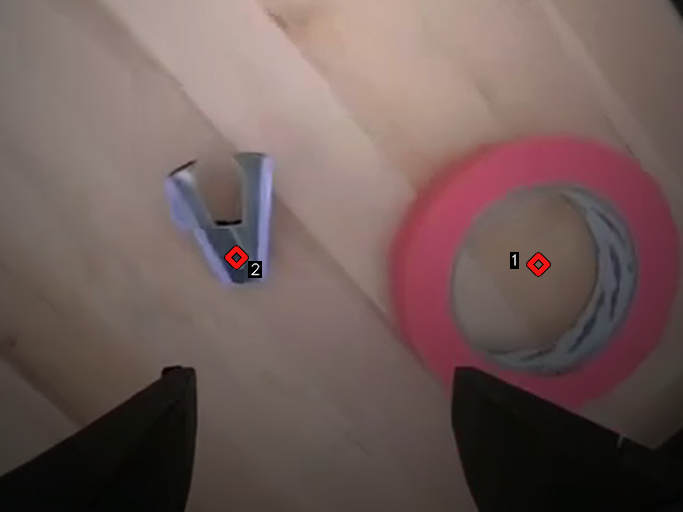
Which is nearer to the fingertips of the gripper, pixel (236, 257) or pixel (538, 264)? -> Pixel (236, 257).
